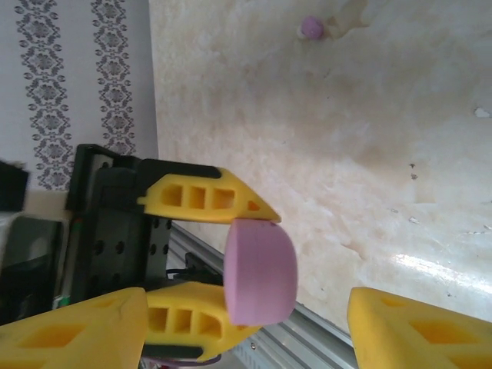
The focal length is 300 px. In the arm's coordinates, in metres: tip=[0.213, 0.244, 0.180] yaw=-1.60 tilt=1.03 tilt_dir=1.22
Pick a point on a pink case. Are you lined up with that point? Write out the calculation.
Pink case: pixel (260, 269)
Going straight down, the gripper lands at: (481, 219)
Offset right in the image ≈ -0.019 m
Offset up in the image ≈ -0.002 m
Image right, in the arm's axes = (cos(yaw), sin(yaw)) = (cos(-1.60), sin(-1.60)) = (-0.029, -1.000)
Image up, in the arm's axes = (-sin(yaw), cos(yaw)) = (1.000, -0.029)
Move = offset right · image right + offset up · image up = -0.019 · (-0.029, -1.000) + (-0.002) · (1.000, -0.029) = (-0.001, 0.019) m
Target = tip + move = (0.213, 0.244) + (-0.001, 0.019) = (0.212, 0.263) m
Length of the move = √((-0.001)² + 0.019²) = 0.019 m
Lined up (within 0.02 m)? 0.019 < 0.02, so yes
